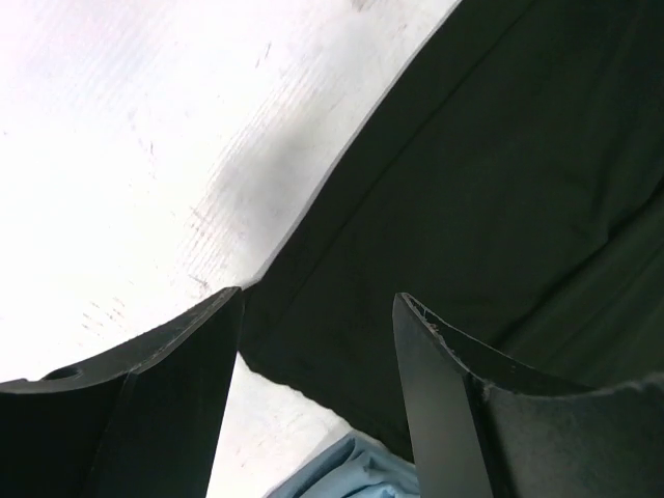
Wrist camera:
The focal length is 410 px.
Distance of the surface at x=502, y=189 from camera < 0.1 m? no
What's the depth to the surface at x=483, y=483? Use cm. roughly 6.7 cm
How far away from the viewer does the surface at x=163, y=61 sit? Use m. roughly 0.225 m
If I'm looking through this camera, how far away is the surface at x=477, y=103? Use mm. roughly 248 mm
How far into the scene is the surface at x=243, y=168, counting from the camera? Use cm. roughly 24.4 cm
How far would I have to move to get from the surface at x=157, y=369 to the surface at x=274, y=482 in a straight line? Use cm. roughly 27.0 cm
